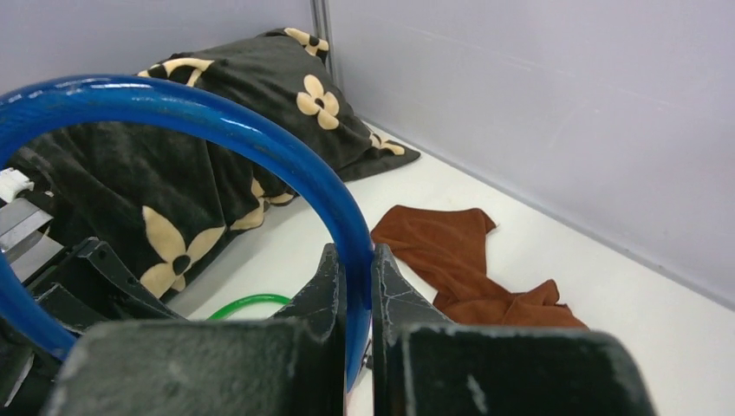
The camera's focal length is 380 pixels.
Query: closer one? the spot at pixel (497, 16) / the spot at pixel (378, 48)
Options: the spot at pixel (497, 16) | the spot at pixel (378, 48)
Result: the spot at pixel (497, 16)
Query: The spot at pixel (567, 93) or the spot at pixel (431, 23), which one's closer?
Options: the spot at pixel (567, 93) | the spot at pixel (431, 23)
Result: the spot at pixel (567, 93)
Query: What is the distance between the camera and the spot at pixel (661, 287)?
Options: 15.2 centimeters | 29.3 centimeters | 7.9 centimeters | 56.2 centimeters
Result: 56.2 centimeters
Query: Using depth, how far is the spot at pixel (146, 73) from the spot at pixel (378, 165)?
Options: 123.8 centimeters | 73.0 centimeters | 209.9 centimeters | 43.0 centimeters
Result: 43.0 centimeters
